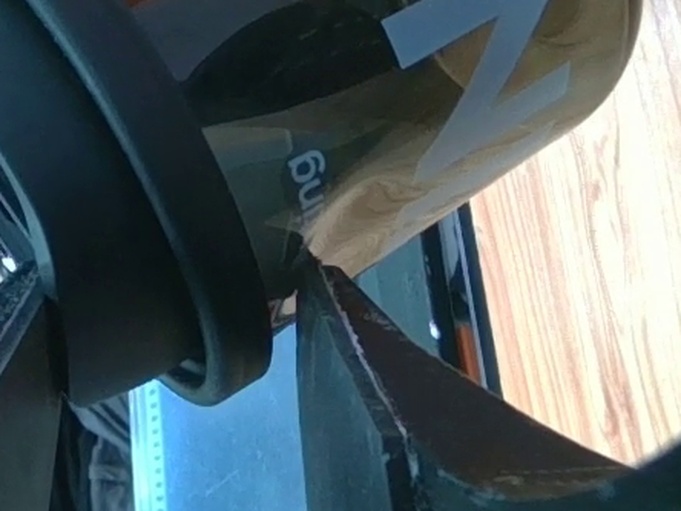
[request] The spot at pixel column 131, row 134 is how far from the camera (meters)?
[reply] Approx. 0.113 m
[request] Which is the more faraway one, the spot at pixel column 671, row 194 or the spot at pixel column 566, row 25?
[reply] The spot at pixel column 671, row 194
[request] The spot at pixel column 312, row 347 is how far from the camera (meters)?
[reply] Approx. 0.118 m
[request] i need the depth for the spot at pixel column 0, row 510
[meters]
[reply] Approx. 0.094 m
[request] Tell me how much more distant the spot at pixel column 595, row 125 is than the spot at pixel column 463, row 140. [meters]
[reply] Approx. 0.190 m
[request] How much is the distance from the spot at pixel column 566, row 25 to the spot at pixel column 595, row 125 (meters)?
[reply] Approx. 0.192 m
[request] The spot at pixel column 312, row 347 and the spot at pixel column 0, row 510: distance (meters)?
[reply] Approx. 0.040 m
